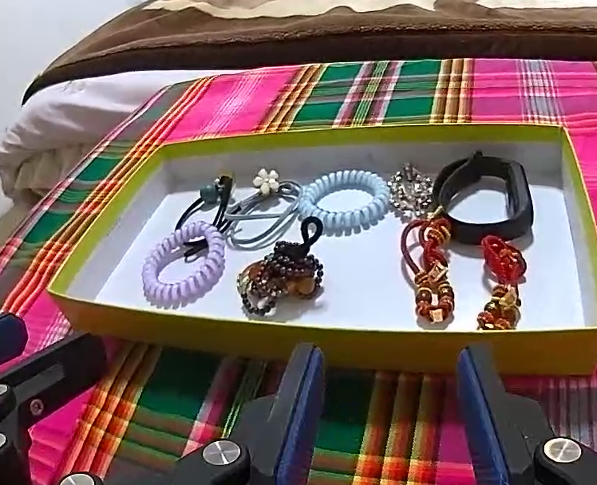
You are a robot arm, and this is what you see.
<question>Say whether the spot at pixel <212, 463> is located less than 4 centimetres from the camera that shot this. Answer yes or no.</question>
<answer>No.</answer>
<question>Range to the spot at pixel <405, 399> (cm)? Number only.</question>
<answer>19.3</answer>
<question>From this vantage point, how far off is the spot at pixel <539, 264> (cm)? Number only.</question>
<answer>22.4</answer>
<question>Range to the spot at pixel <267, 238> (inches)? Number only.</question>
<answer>11.4</answer>
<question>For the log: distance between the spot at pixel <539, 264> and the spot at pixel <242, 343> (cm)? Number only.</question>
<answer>14.9</answer>
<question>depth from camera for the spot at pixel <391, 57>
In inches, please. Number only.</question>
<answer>22.1</answer>
